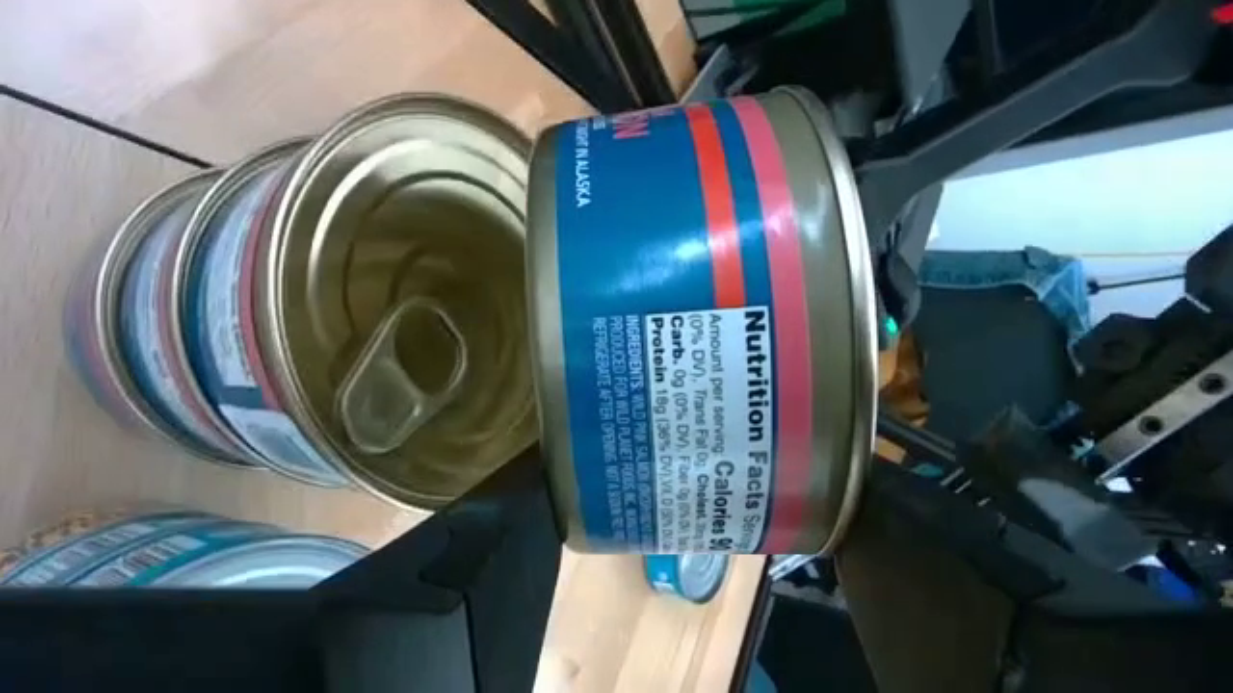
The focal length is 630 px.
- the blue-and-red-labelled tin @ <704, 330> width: 44 mm
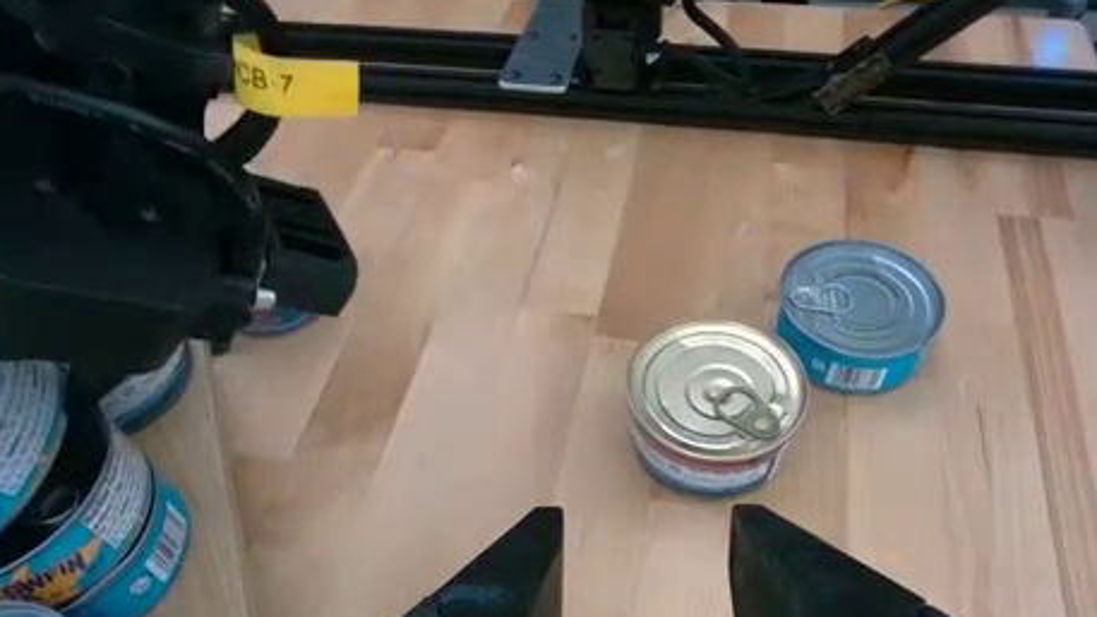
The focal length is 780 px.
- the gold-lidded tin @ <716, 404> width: 81 mm
